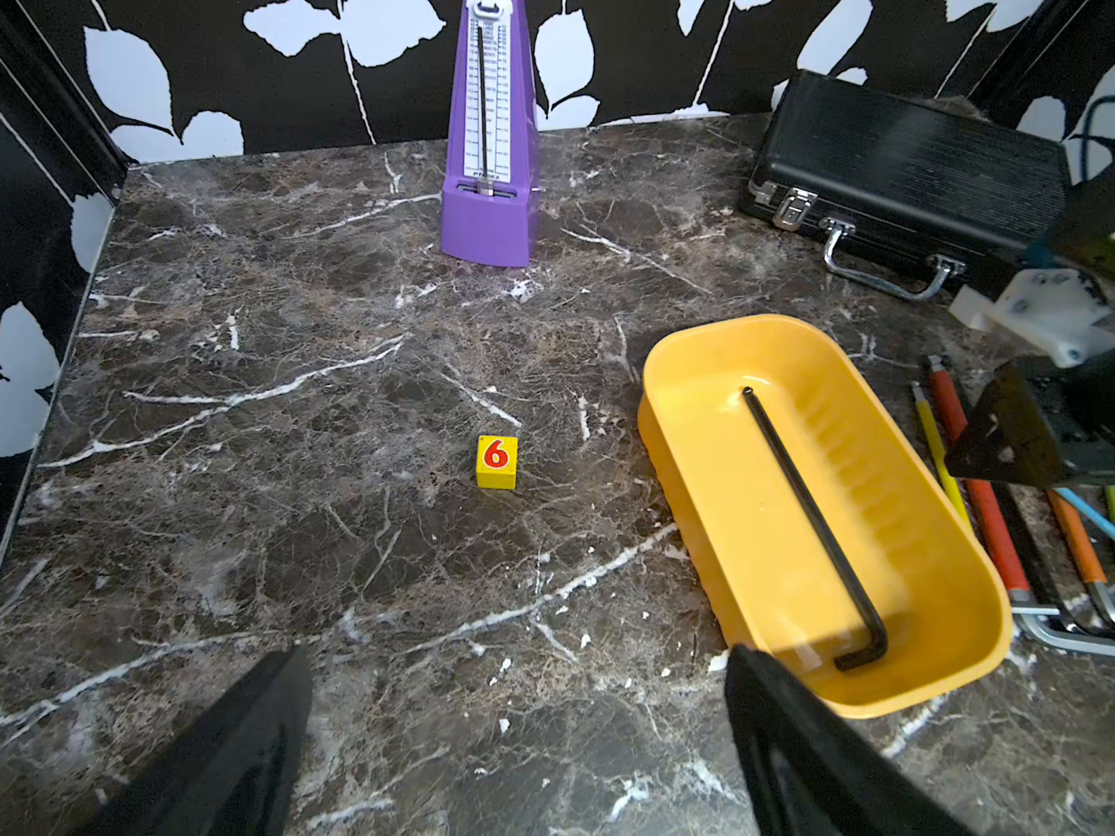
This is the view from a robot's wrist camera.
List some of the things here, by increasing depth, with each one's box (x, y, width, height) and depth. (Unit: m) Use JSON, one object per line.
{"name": "yellow plastic tray", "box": [639, 316, 373, 402], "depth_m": 0.324}
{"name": "yellow number cube", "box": [476, 435, 42, 55], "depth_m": 0.339}
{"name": "purple metronome", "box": [441, 0, 97, 267], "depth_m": 0.433}
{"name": "black briefcase", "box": [741, 72, 327, 227], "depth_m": 0.442}

